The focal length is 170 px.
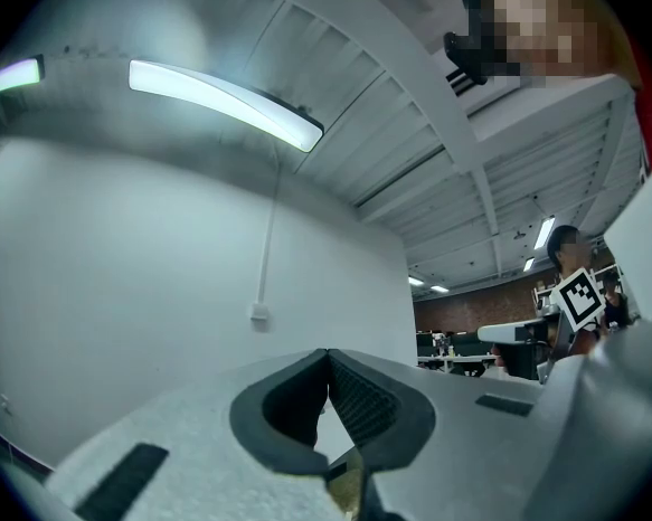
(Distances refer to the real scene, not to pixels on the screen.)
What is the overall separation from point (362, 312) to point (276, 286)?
0.847 metres

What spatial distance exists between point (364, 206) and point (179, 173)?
183.6 centimetres

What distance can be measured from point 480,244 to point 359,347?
3.247 meters

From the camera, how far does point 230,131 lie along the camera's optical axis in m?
1.087

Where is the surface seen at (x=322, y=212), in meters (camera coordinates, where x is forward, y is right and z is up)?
(1.605, -0.033, 0.463)

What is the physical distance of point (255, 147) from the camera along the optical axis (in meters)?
1.256

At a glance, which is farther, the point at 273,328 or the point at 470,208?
the point at 470,208

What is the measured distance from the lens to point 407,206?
1.980 meters

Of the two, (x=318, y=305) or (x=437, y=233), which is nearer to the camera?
(x=318, y=305)

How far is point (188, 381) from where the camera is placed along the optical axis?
601 millimetres

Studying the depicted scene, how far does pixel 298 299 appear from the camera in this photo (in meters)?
1.159

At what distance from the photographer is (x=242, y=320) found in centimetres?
89.1

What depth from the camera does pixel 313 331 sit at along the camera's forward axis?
1146 millimetres

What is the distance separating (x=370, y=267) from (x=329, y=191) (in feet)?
3.123

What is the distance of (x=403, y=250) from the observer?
2455 millimetres

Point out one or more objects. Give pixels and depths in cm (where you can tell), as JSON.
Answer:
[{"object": "ceiling light strip", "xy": [220, 103]}, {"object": "wall box", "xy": [261, 313], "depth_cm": 93.7}]

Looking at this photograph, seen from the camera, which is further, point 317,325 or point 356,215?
point 356,215

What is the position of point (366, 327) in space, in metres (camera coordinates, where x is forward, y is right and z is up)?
(1.473, 0.374, -0.618)
